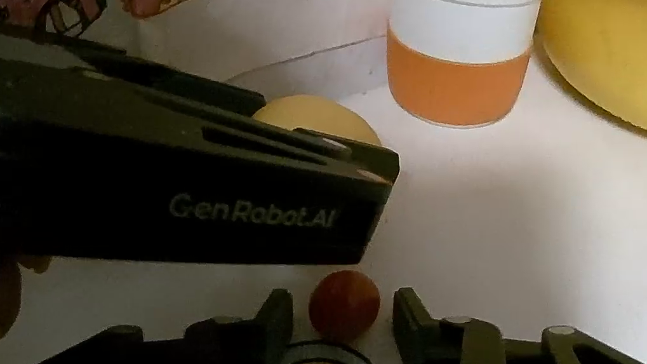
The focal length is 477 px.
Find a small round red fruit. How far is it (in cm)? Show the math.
Pixel: (343, 305)
Edge pixels: (318, 332), (370, 279)
Apparent span = sqrt((370 - 318)^2 + (332 - 279)^2) = 74 px
Physical span ≈ 2.6 cm
Depth = focal length * physical span / apparent span = 477 * 2.6 / 74 = 16.8 cm
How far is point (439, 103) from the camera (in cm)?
24.2
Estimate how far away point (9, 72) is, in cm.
6.6
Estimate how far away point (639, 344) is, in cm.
15.4
